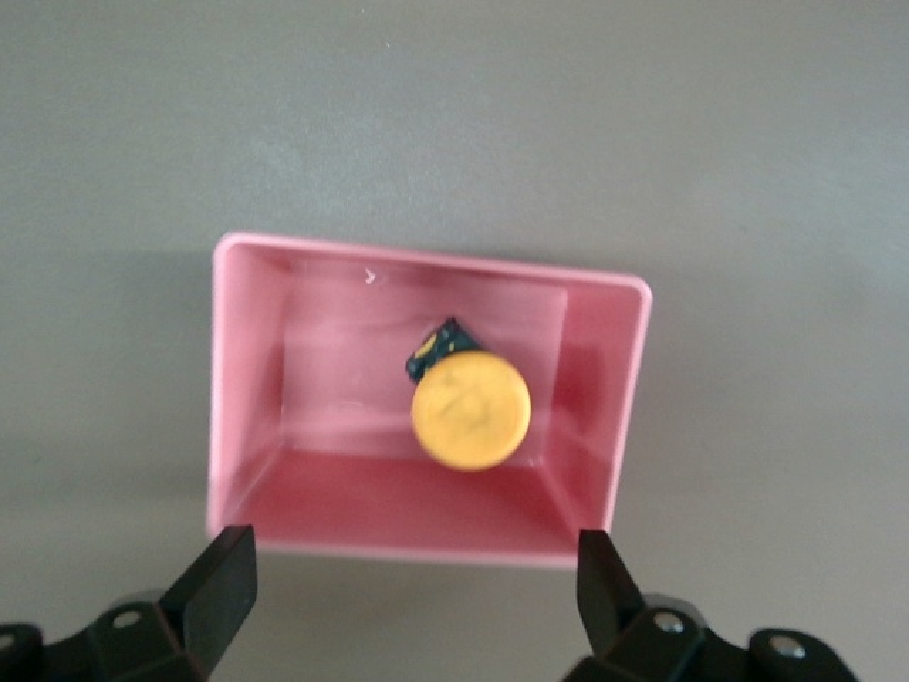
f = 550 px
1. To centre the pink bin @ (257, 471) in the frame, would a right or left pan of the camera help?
Left.
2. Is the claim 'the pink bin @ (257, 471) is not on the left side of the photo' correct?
No.
